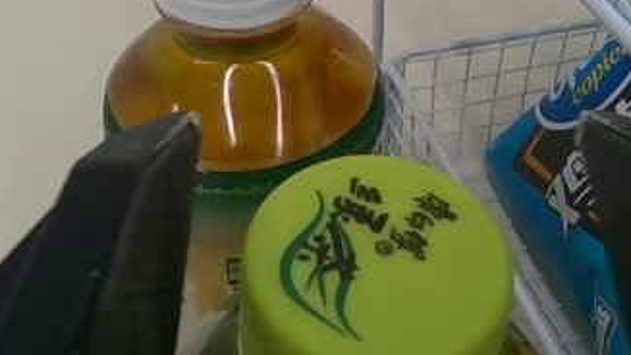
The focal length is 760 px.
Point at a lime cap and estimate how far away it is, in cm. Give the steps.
Location: (375, 280)
Endpoints: (239, 297), (507, 321)
Size in the image = √((507 - 239)² + (321 - 297)²) = 269 px
Actual size ≈ 2.6 cm
Distance = focal length × actual size / size in the image = 760 × 2.6 / 269 = 7.3 cm
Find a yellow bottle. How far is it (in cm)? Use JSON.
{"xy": [242, 53], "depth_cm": 14.8}
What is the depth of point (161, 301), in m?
0.087
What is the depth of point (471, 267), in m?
0.077
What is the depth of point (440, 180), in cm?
8.6
